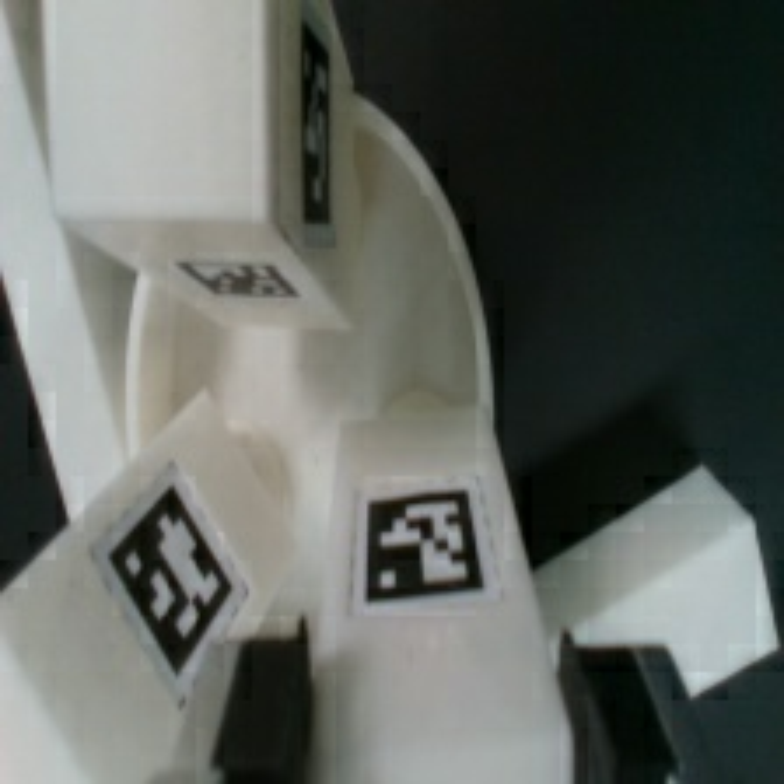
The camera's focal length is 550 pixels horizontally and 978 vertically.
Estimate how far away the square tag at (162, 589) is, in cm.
11.5
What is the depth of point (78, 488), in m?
0.16
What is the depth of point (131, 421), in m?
0.15
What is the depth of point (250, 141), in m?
0.08
